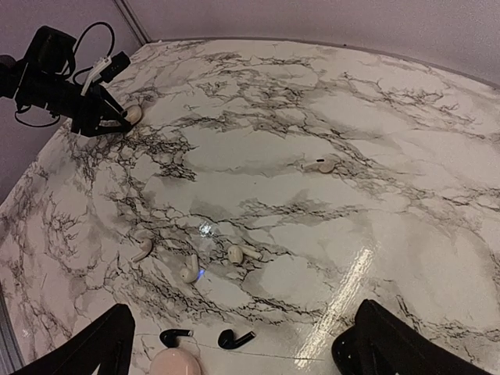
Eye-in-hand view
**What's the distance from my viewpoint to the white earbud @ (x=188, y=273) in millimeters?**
248 millimetres

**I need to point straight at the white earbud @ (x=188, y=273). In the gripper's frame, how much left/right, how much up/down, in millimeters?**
left 53 millimetres, then down 97 millimetres

